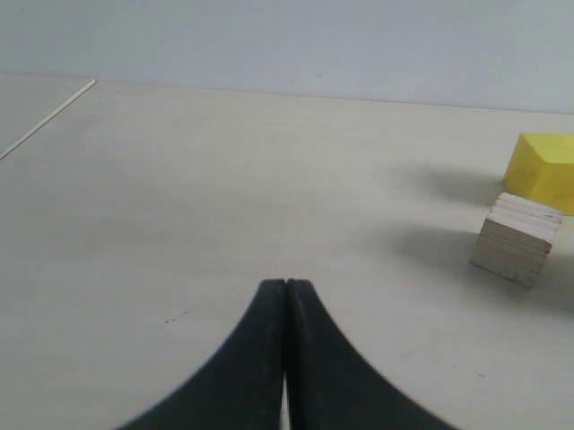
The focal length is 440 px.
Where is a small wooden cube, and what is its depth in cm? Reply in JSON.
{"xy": [515, 241], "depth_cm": 34.8}
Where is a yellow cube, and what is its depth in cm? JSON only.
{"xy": [539, 175], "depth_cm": 41.7}
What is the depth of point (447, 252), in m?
0.39
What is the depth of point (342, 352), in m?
0.08
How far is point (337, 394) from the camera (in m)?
0.07
